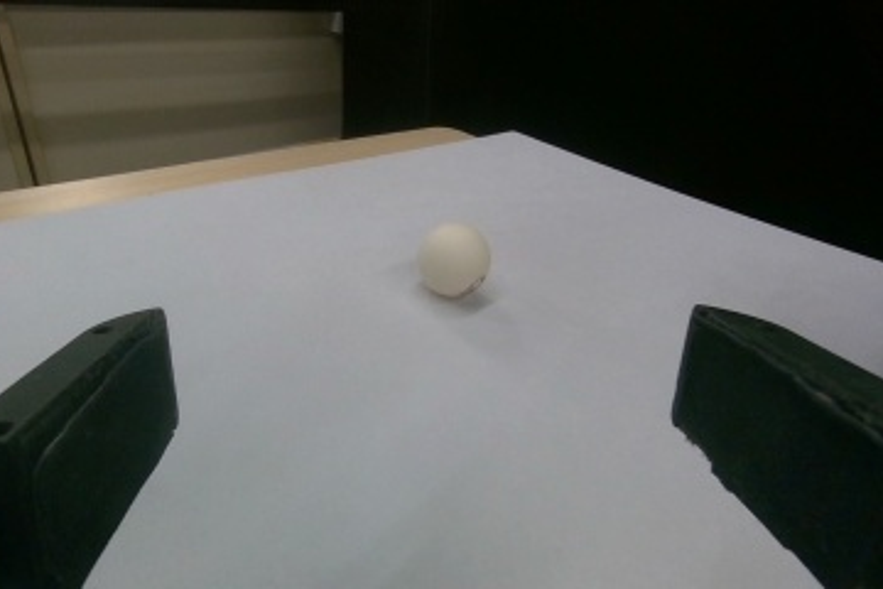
To pick up the white ball, how wide is it across?
A: 2.4 cm
B: 3.7 cm
-> B: 3.7 cm
Distance from the white table sheet @ <430, 442> to the white ball @ <454, 249>?
A: 5.7 cm
B: 10.7 cm
C: 19.8 cm
D: 36.8 cm
-> B: 10.7 cm
What is the depth value of the white table sheet?
A: 6.6 cm
B: 20.8 cm
C: 11.7 cm
-> B: 20.8 cm
